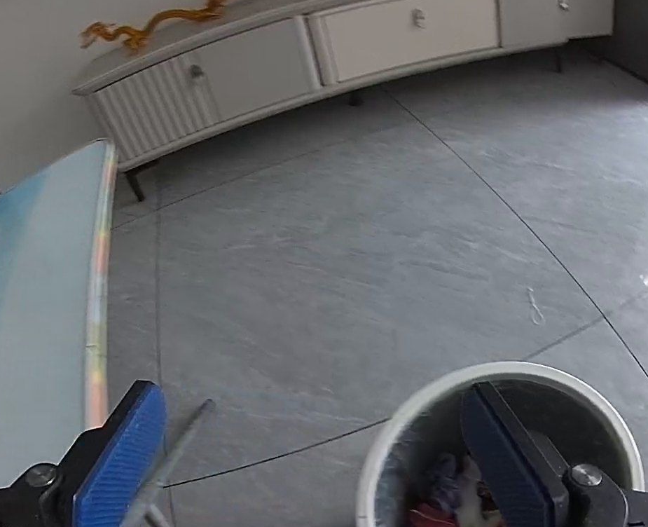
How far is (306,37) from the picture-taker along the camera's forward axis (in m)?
1.037

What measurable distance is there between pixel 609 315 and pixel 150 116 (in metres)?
1.165

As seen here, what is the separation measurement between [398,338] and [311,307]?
0.586 ft

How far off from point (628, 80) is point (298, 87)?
1.249 metres

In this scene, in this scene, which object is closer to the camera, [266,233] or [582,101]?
[266,233]

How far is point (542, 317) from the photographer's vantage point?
685 millimetres

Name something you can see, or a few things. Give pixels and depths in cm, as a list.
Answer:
- white round trash bin [416,471]: 41.5 cm

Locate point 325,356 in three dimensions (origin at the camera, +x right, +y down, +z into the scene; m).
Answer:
(0.003, 0.158, 0.723)

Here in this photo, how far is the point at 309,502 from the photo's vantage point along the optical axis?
55.4cm

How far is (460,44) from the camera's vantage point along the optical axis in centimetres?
115.6

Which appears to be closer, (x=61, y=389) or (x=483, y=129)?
(x=61, y=389)

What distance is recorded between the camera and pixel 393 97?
1339 millimetres

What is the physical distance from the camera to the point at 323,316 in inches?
30.81

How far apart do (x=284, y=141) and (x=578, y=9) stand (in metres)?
1.144

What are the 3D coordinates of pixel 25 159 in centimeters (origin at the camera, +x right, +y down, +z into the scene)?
(-107.9, -38.5, 125.9)

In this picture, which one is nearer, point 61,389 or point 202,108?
point 61,389

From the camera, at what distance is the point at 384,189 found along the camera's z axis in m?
1.009

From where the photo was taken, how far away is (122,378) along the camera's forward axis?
0.764 meters
